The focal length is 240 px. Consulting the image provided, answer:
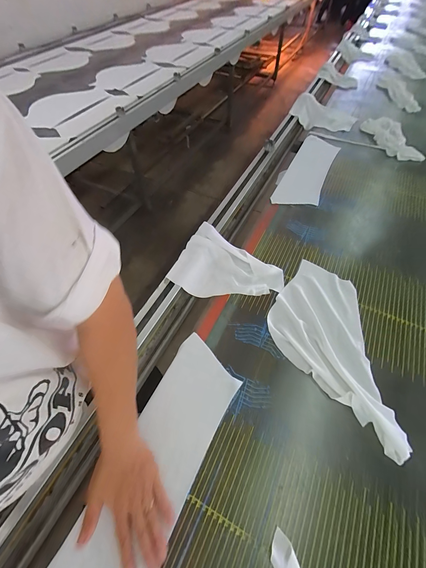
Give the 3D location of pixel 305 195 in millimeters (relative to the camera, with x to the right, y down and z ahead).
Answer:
(512, -489, 1358)

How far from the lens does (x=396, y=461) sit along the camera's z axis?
0.424 meters

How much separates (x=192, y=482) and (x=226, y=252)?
0.500 m

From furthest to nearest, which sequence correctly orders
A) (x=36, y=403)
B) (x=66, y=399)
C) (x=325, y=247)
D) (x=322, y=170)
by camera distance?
(x=322, y=170) → (x=325, y=247) → (x=66, y=399) → (x=36, y=403)

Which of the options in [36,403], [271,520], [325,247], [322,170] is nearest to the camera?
[36,403]

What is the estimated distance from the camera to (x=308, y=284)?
641 mm

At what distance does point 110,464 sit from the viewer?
0.379 metres

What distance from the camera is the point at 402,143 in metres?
1.126

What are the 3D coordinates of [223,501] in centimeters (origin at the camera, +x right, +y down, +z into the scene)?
(1.7, 35.4, 40.0)

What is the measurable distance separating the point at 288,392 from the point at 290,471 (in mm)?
129

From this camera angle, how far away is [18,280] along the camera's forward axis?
212 mm

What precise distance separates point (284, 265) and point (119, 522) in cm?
60.6

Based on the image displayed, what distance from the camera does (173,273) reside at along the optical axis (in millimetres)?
619

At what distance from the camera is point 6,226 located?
0.181 meters

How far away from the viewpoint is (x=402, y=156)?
108.4cm

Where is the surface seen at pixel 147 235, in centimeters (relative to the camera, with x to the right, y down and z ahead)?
(-50.4, -37.0, 187.7)

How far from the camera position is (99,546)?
0.362 meters

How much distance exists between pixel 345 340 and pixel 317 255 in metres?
0.257

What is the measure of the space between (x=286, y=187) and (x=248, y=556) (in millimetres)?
1386

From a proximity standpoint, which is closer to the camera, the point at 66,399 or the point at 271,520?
the point at 66,399

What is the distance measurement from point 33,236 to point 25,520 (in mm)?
477

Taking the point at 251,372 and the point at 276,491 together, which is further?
the point at 251,372
